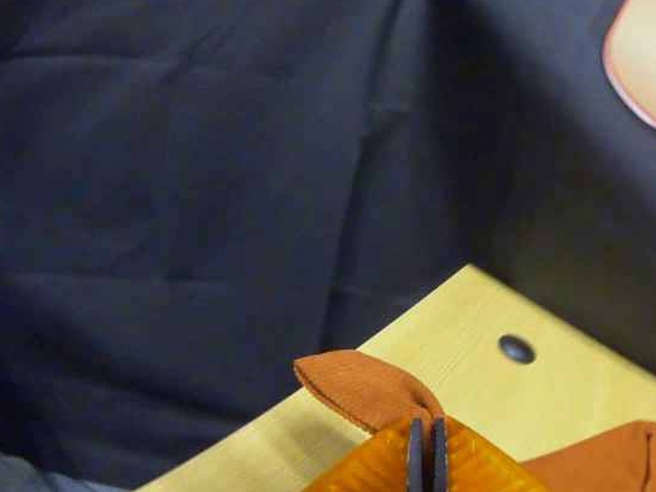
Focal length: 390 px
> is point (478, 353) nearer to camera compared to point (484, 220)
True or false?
True
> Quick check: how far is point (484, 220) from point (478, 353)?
About 0.253 m.
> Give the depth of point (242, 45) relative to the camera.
Close to 0.451 m.
